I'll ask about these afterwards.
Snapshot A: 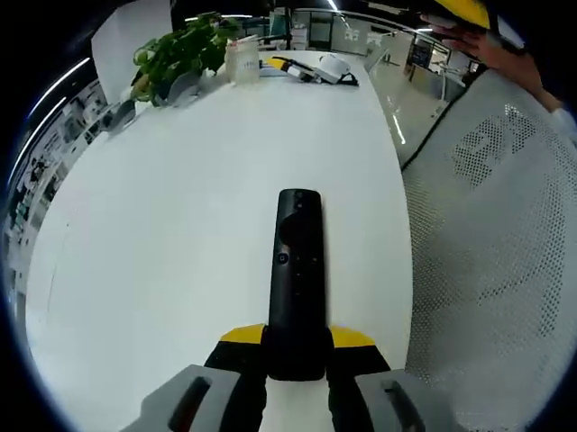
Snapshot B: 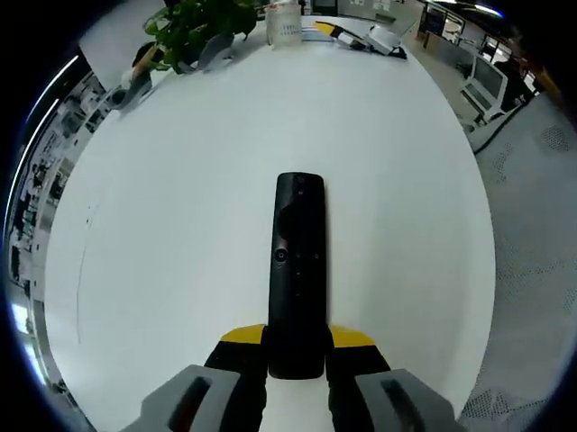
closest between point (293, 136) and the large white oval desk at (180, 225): large white oval desk at (180, 225)
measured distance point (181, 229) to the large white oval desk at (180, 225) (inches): 0.2
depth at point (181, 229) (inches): 6.0
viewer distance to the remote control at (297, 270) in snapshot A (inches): 4.8
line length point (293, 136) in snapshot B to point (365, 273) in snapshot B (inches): 5.8
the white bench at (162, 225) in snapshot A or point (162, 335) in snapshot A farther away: white bench at (162, 225) in snapshot A
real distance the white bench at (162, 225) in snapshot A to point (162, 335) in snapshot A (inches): 4.4
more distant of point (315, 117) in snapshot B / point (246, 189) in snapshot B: point (315, 117) in snapshot B
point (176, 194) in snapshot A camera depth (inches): 7.2
